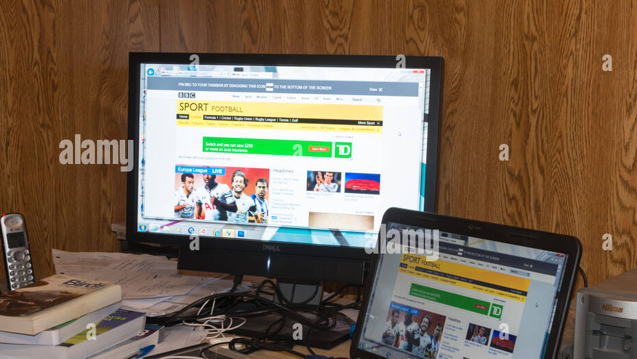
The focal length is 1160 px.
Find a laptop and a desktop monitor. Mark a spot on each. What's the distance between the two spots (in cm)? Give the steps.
Laptop: at (426, 351), depth ≈ 150.5 cm
Desktop monitor: at (279, 157), depth ≈ 176.6 cm
Difference in the image plane ≈ 35.2 cm
Depth difference = 176.6 - 150.5 = 26.1 cm
Distance = √(difference in the image plane² + depth difference²) = √(35.2² + 26.1²) = 43.8 cm
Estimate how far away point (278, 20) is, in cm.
204.4
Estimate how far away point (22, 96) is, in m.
1.98
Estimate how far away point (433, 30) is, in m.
1.86
